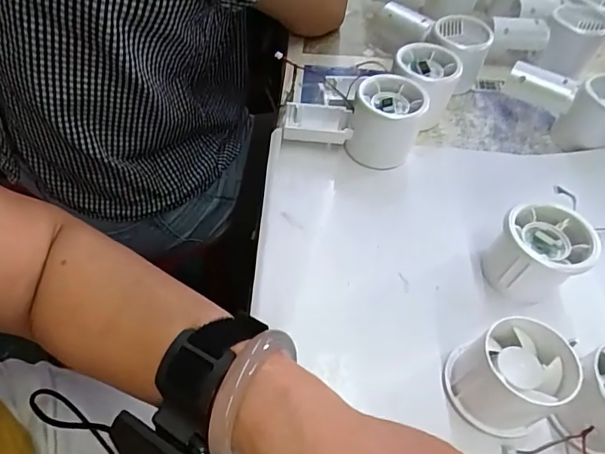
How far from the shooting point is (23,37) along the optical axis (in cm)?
36.7

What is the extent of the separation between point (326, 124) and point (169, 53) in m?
0.166

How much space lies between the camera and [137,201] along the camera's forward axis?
536 mm

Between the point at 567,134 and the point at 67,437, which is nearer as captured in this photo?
the point at 67,437

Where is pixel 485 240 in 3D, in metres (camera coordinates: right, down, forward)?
(0.139, 0.011, 0.386)

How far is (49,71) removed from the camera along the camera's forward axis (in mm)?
396

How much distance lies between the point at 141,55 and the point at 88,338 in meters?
0.270

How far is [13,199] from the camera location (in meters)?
0.270

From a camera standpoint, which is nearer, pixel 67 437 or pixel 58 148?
pixel 67 437

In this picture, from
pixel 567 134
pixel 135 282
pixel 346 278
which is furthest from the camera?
pixel 567 134

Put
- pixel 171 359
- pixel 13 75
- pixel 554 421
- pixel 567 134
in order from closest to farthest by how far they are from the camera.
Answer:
pixel 171 359
pixel 554 421
pixel 13 75
pixel 567 134

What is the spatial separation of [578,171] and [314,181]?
224 millimetres

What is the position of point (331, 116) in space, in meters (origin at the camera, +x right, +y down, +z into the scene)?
(0.025, -0.097, 0.424)

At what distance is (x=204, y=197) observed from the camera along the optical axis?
1.986 feet

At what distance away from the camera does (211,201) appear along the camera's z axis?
615 millimetres

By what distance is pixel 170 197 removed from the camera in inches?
22.06

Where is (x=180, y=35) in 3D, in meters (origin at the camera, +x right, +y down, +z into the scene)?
(-0.112, -0.175, 0.421)

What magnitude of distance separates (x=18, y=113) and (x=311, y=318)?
355 millimetres

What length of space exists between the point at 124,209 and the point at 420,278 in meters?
0.356

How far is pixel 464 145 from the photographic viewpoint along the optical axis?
457 millimetres

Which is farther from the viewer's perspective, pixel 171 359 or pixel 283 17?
pixel 283 17

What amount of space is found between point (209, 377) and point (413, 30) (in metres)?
0.419

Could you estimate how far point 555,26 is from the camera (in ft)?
1.649
